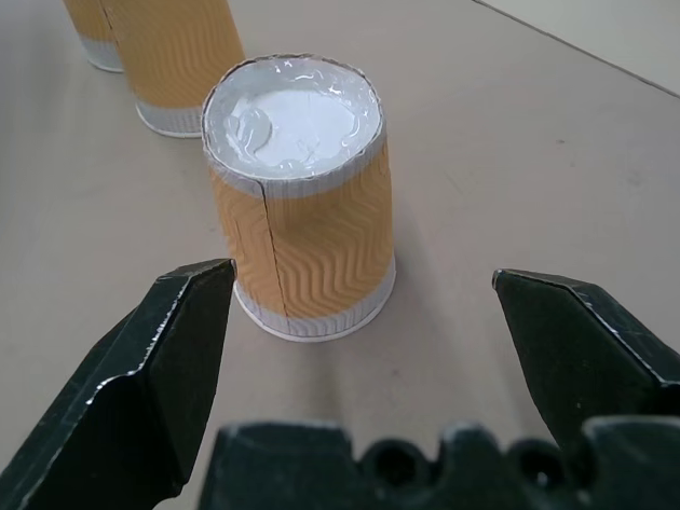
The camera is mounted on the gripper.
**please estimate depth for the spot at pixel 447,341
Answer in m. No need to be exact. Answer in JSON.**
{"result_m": 0.17}

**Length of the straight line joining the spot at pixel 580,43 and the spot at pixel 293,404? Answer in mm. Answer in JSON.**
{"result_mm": 291}

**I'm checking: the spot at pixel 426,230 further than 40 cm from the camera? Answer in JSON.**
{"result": false}

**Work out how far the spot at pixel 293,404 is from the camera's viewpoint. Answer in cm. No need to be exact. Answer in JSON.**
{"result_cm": 16}

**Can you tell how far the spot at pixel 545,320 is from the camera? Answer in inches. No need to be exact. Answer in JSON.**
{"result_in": 3}

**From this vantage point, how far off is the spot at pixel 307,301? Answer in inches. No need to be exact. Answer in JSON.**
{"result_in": 6}

